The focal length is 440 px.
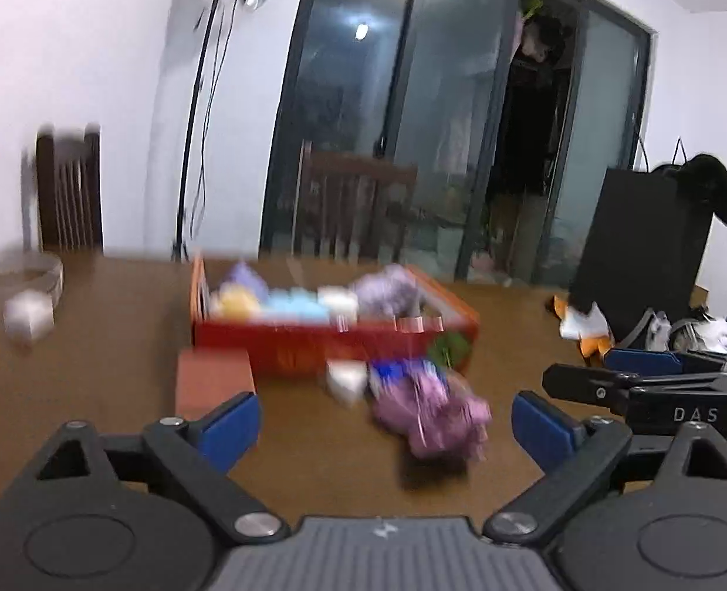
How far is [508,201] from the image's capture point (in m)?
3.539

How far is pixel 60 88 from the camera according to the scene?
79.6cm

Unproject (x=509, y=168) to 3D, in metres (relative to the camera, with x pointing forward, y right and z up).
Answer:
(3.376, 1.192, 1.049)

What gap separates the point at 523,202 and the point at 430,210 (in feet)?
5.067

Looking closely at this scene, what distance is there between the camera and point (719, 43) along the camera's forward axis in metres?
1.957

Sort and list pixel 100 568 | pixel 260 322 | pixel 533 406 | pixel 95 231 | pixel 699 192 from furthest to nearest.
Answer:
pixel 95 231, pixel 699 192, pixel 260 322, pixel 533 406, pixel 100 568

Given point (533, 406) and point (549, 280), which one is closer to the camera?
point (533, 406)

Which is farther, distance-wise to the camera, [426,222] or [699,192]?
[426,222]

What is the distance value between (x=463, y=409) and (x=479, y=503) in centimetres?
8.2

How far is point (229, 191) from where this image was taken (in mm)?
2014

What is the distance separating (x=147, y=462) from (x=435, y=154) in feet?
8.073

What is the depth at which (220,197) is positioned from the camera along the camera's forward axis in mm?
2014

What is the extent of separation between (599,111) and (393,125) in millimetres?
1448

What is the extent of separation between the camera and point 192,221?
200.9cm

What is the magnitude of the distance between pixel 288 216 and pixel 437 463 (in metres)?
2.047

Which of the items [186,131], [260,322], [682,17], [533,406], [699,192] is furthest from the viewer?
[682,17]

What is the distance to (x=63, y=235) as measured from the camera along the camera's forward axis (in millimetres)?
868

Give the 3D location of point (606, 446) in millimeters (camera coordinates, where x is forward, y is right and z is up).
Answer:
(80, 52, -33)

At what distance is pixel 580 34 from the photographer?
7.178ft

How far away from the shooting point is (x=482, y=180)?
243.2 cm

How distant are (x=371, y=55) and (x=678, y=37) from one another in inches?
94.74

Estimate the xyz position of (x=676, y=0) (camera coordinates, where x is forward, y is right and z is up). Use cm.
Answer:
(208.3, 230.6, 221.4)

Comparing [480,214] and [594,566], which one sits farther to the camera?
[480,214]
